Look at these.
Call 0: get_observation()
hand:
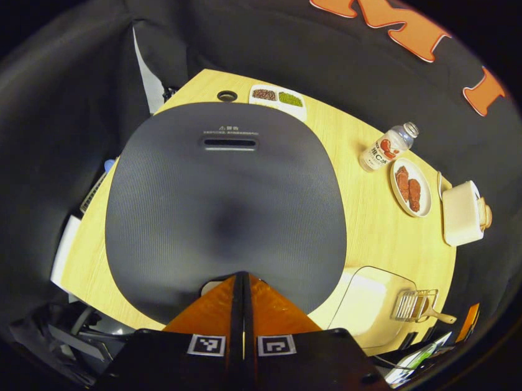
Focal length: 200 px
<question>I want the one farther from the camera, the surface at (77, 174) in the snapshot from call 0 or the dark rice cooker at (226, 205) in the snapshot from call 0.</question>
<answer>the surface at (77, 174) in the snapshot from call 0</answer>
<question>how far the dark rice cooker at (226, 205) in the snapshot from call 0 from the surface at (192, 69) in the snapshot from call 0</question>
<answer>approximately 90.5 centimeters</answer>
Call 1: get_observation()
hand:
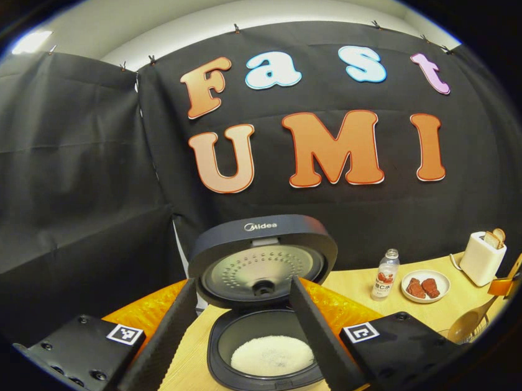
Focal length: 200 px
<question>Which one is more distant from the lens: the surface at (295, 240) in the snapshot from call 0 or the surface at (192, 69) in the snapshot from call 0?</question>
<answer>the surface at (192, 69) in the snapshot from call 0</answer>
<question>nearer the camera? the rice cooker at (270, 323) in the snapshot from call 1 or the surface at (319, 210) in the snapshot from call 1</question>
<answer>the rice cooker at (270, 323) in the snapshot from call 1</answer>
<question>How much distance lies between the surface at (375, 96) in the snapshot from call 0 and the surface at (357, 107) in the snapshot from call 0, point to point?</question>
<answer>approximately 7.9 centimeters</answer>
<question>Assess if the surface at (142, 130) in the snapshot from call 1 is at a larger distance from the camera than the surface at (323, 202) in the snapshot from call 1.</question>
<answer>yes</answer>
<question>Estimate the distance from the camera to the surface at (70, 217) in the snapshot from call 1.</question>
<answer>approximately 43.7 centimeters</answer>
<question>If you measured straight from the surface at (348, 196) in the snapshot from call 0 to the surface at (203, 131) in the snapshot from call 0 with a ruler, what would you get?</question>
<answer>approximately 35.6 centimeters</answer>
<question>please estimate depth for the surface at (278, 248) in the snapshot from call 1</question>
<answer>approximately 26.3 centimeters</answer>
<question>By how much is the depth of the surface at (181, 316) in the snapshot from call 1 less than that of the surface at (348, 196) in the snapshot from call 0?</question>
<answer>32.4 centimeters</answer>
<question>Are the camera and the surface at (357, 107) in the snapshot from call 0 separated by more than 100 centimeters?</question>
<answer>no</answer>
